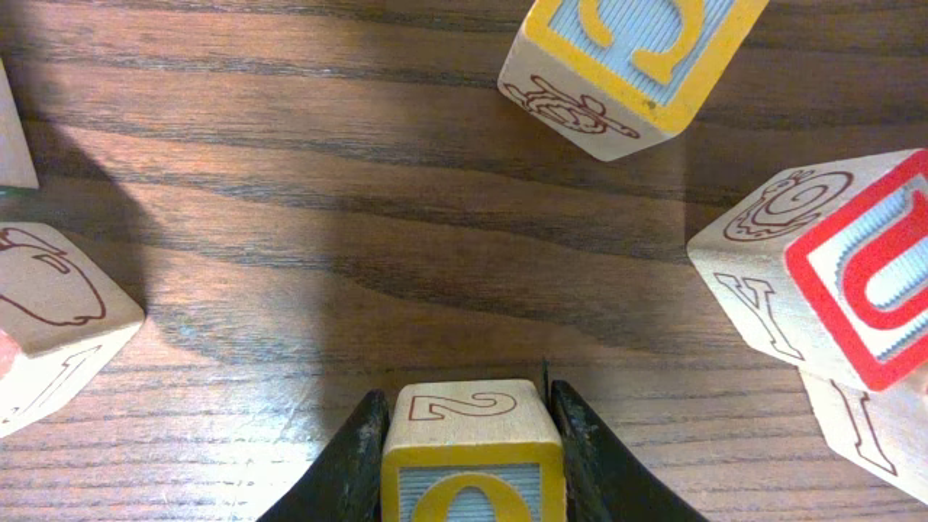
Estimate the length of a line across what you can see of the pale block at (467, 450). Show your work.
Real span ≈ 2.8 cm
Endpoints: (384, 450), (561, 450)
Span in pixels = 561 - 384 = 177 px
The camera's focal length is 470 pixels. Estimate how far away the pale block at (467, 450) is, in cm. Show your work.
Depth = focal length * real span / span in pixels = 470 * 2.8 / 177 = 7.4 cm
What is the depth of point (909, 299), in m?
0.08
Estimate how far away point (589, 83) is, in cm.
7.2
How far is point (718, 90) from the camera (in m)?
0.10
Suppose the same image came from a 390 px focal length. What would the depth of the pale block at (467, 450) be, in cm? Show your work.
Depth = focal length * real span / span in pixels = 390 * 2.8 / 177 = 6.2 cm
